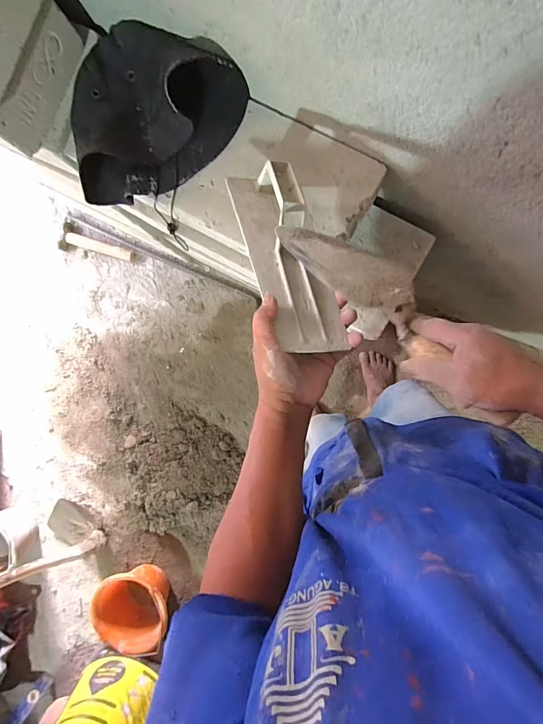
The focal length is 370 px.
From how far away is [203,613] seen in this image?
312mm

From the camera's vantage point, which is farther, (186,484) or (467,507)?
(186,484)

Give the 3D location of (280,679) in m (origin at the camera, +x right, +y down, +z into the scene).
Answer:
(0.005, 0.179, 0.211)

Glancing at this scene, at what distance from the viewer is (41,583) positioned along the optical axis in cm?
146.7

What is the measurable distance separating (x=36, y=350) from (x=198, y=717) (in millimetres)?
1520

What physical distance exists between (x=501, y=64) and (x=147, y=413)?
1.297 meters

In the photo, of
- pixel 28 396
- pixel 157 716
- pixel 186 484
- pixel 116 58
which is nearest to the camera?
pixel 157 716

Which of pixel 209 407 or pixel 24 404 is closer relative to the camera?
pixel 209 407

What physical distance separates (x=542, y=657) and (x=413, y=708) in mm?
62

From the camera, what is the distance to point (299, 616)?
246 millimetres

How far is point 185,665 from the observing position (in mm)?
278

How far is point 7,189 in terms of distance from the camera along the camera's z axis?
151.2 cm

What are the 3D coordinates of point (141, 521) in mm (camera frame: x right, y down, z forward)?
(-480, 588, 1377)

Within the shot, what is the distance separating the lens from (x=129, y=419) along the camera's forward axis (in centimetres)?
136.0

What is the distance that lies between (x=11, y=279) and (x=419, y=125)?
5.600 feet

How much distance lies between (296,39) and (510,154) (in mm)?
266

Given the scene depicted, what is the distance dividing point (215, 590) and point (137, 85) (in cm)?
67.1

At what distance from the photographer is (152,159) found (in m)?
0.579

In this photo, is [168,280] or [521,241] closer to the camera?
[521,241]

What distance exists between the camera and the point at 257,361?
0.396 metres

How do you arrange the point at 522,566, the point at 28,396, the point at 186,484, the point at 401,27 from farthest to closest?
the point at 28,396, the point at 186,484, the point at 401,27, the point at 522,566

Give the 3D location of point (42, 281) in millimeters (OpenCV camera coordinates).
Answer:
(-991, -348, 1615)

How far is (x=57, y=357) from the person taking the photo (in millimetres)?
1424
